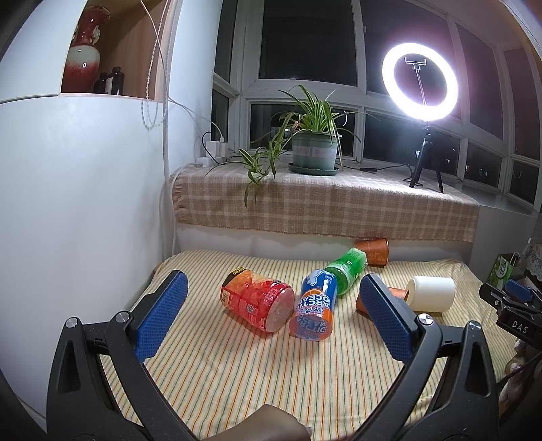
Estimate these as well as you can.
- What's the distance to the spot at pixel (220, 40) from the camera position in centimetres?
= 83.9
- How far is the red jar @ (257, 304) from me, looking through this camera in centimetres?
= 27.6
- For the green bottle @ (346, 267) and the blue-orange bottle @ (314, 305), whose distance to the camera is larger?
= green bottle
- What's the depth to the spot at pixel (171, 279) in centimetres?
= 9.3
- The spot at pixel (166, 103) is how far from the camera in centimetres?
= 42.9
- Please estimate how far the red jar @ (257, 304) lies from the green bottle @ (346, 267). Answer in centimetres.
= 19.0
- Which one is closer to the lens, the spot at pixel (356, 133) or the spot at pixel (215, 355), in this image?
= spot at pixel (215, 355)
